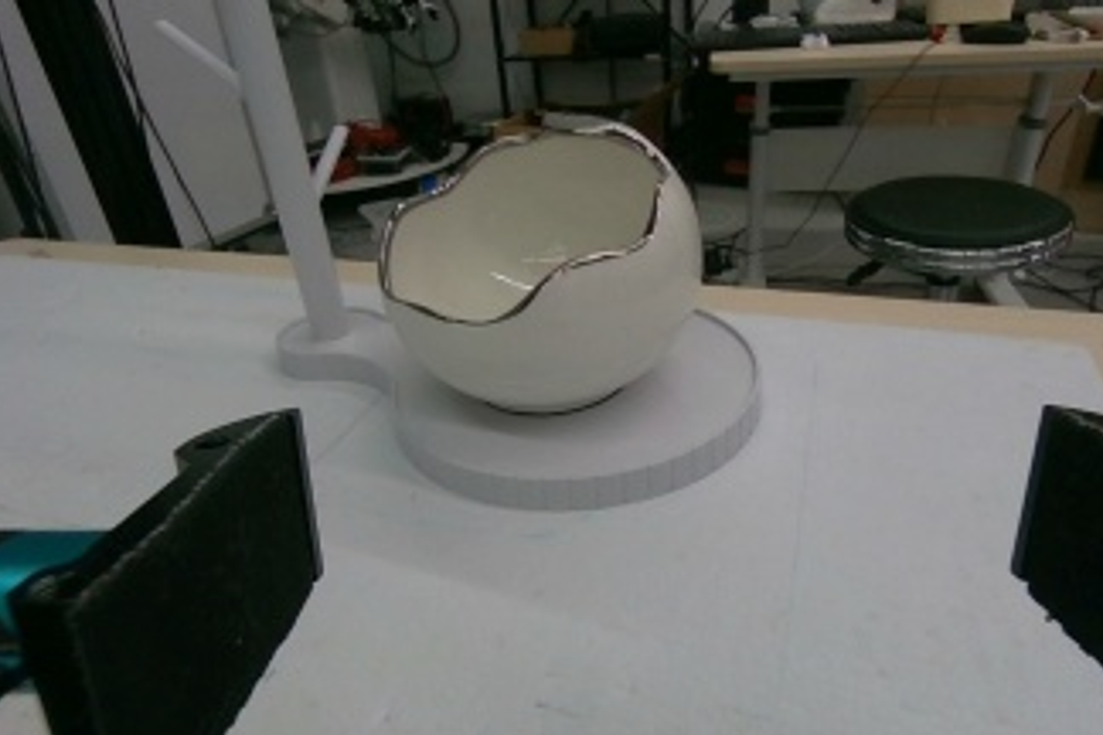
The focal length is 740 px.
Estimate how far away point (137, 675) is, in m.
0.060
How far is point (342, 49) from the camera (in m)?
2.816
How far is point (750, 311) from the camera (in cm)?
45.9
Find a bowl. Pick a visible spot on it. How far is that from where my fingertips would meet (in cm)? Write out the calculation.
Where the fingertips would meet: at (643, 450), depth: about 11.2 cm
Bowl: at (597, 284), depth: about 25.7 cm
Forward = object depth - fingertip depth = 25.7 - 11.2 = 14.5 cm
Right of the fingertips: about -0.4 cm
Down from the fingertips: about -4.9 cm
Distance = sqrt(forward^2 + right^2 + down^2) = sqrt(14.5^2 + (-0.4)^2 + (-4.9)^2) = 15.3 cm
